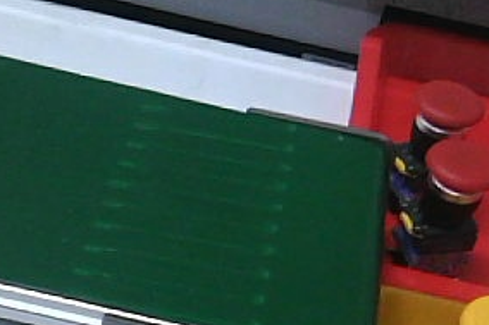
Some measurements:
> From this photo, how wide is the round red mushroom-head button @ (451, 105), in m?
0.034 meters.
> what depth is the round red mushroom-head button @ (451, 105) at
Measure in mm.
449 millimeters.
